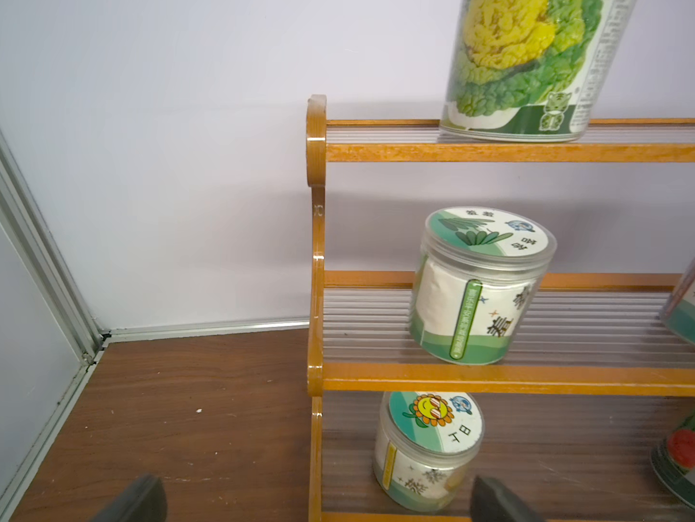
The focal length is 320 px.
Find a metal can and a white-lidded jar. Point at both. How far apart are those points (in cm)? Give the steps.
Metal can: pixel (538, 35), depth ≈ 15.7 cm
White-lidded jar: pixel (486, 250), depth ≈ 20.3 cm
Gap in the image plane ≈ 9.1 cm
Depth gap = 20.3 - 15.7 = 4.6 cm
Total distance = √(gap in the image plane² + depth gap²) = √(9.1² + 4.6²) = 10.2 cm
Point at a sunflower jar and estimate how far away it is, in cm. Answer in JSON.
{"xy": [432, 428], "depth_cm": 26.0}
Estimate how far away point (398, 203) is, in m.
0.463
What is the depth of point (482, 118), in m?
0.182
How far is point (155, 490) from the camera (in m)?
0.090
